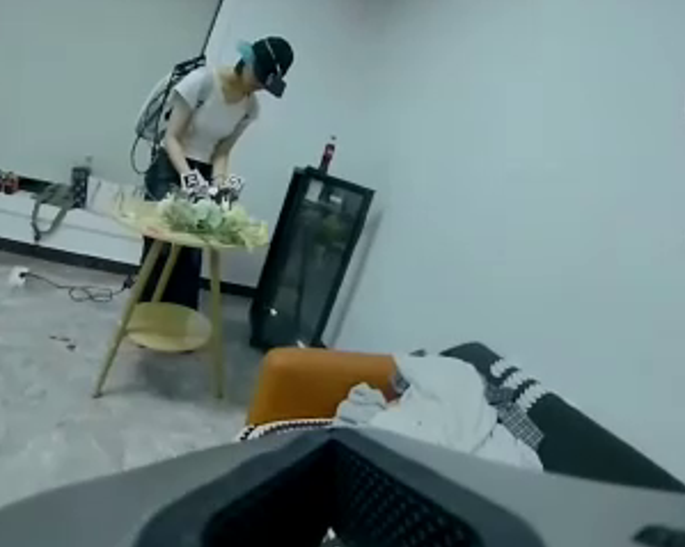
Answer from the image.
Report the depth value at the point at (x=424, y=188). Spell it out.
One hundred twenty-seven centimetres.

Tell me how far it is between the point at (x=81, y=326) and the point at (x=340, y=161). Spell it out.
One hundred fifty-six centimetres.

Depth of the point at (x=81, y=326) from the viewer? Spell it out.
One hundred twenty-four centimetres.

